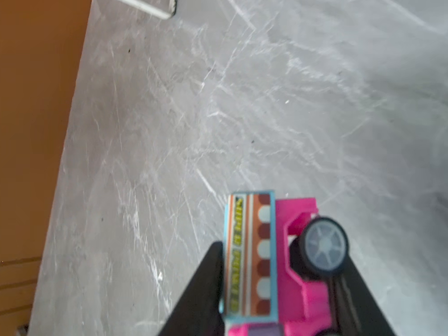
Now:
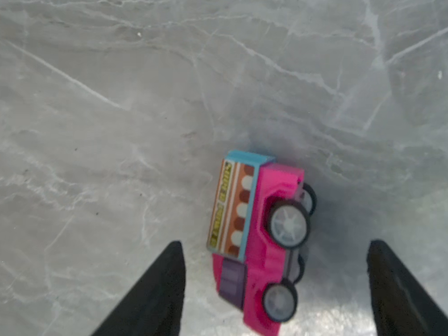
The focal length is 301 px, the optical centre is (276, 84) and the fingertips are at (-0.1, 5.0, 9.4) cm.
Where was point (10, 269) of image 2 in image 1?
[314, 142]
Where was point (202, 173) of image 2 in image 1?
out of view
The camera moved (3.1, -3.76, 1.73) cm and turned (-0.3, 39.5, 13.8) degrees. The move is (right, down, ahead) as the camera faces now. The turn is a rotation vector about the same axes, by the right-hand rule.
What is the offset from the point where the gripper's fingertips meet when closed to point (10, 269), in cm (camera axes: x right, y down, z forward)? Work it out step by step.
Same point in image 1: (314, 142)
Lens distortion: small
Without the rotation = (314, 142) rotated by (0.3, -39.5, -13.8) degrees = (105, 165)
Parallax in y = 165 - 269 = -104 px
Pixels from centre = 165 - 84 = 81 px
Depth = (focal length * move down - pixels from centre * move ahead) / parallax = (301 * (-3.76) - 81 * 1.73) / (-104) = (-1131.76 - 140.13) / (-104) = -1271.89 / (-104) = 12.2 cm
Right of the camera ≈ -10.8 cm
Down from the camera ≈ 7.1 cm
From the fingertips = (right, down, depth) - fingertips = (-10.8, 7.1, 12.2) - (-0.1, 5.0, 9.4) = (-10.7, 2.1, 2.8) cm
If I closed now, would that point be between the fingertips? no
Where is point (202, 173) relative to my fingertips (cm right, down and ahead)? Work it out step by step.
Same point in image 1: out of view, so can't triangulate
Depth ≈ 12.6 cm
Right of the camera ≈ -3.1 cm
Down from the camera ≈ 3.5 cm
From the fingertips = (right, down, depth) - fingertips = (-3.1, 3.5, 12.6) - (-0.1, 5.0, 9.4) = (-3.0, -1.5, 3.2) cm
If I closed now, would that point be between the fingertips? no
